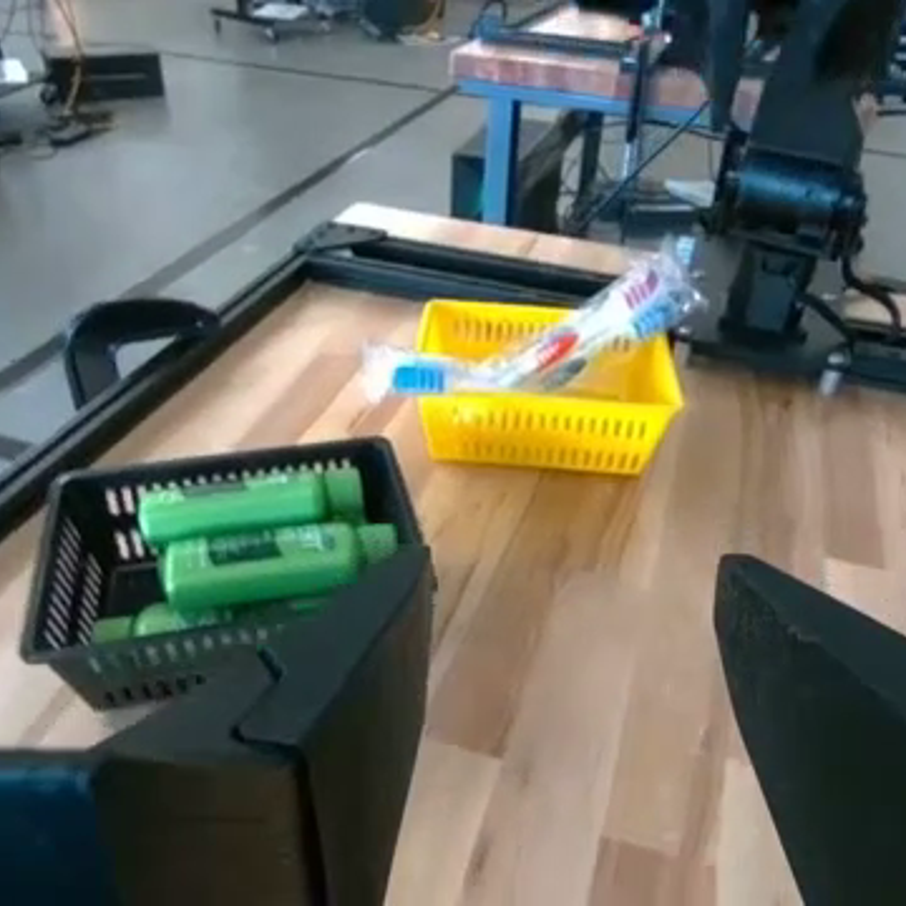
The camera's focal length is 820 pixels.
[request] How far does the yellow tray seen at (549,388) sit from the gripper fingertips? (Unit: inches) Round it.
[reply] About 15 inches straight-line.
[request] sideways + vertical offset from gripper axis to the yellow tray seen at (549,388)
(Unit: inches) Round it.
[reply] Shift 1 inch right and 3 inches down.
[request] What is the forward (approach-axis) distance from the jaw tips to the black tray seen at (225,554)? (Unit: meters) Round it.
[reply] Something like 0.21 meters.
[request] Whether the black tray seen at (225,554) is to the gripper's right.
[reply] no
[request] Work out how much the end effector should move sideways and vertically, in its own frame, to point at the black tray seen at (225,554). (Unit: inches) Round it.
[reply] Move 5 inches left and 4 inches down.
